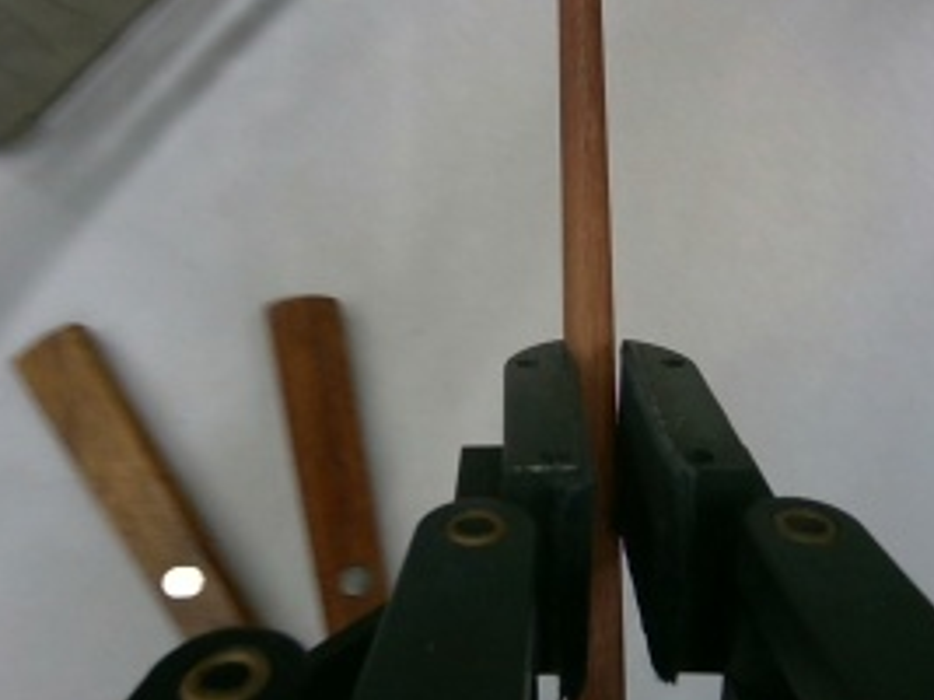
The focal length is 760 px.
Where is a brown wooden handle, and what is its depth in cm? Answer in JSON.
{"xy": [71, 379], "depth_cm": 15.6}
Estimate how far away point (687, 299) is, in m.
0.183
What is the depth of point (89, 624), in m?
0.156
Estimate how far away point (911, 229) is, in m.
0.192
